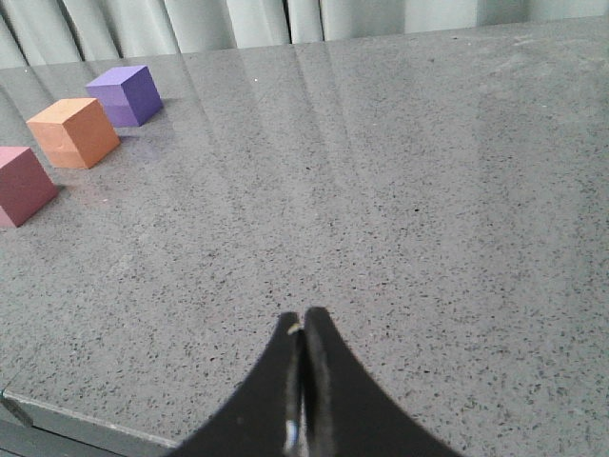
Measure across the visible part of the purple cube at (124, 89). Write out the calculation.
Actual span ≈ 9.0 cm
Edge pixels: (110, 68), (145, 121)
Span in the image = sqrt((145 - 110)^2 + (121 - 68)^2) = 64 px
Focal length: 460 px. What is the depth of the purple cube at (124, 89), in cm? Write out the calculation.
Depth = focal length * actual span / span in the image = 460 * 9.0 / 64 = 64.7 cm
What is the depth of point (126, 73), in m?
0.626
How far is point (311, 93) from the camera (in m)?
0.589
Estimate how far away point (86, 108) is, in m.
0.545
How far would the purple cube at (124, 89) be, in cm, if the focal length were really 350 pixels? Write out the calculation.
Depth = focal length * actual span / span in the image = 350 * 9.0 / 64 = 49.2 cm
